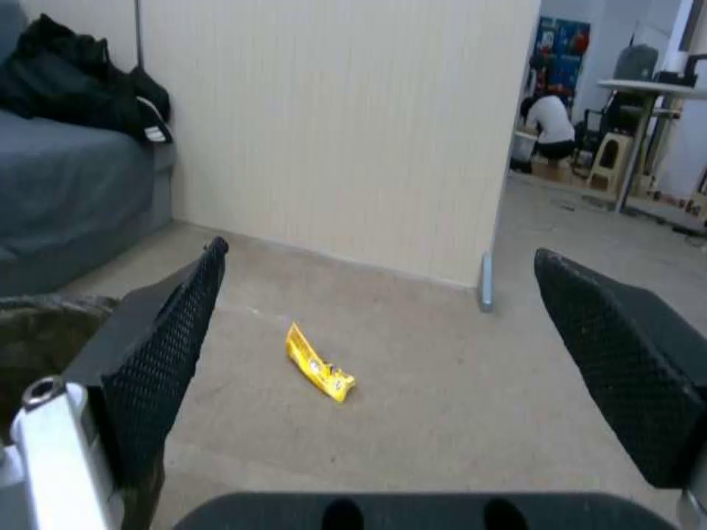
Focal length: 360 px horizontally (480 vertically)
I'd like the distance from the camera to the spot at (201, 234).
A: 68.8 centimetres B: 136.5 centimetres
-> B
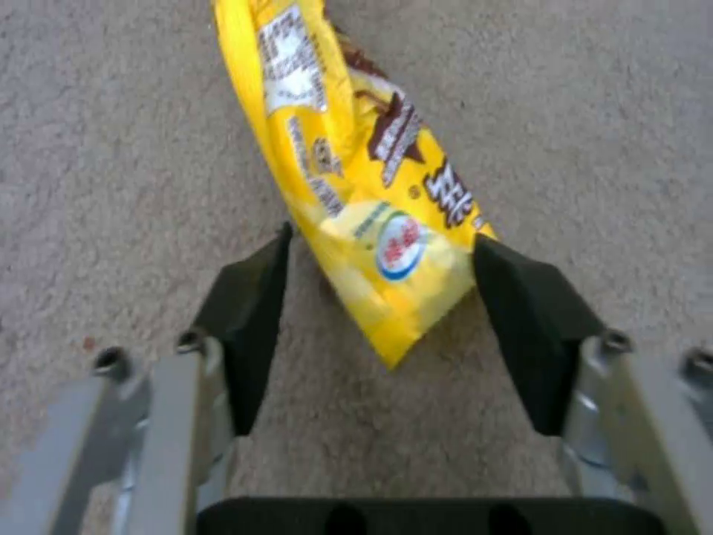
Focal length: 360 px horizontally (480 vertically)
I'd like the distance from the camera to the spot at (102, 467).
A: 9.7 centimetres B: 6.5 centimetres
-> B
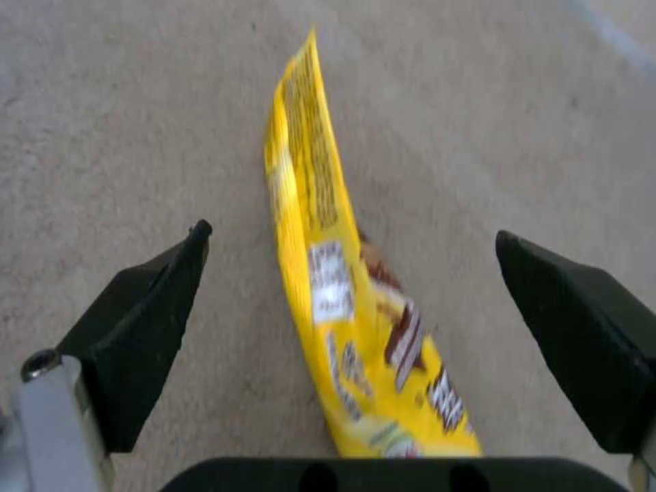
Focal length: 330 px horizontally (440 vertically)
I'd like the distance from the camera to the spot at (182, 419).
A: 15.3 centimetres B: 31.2 centimetres
-> A
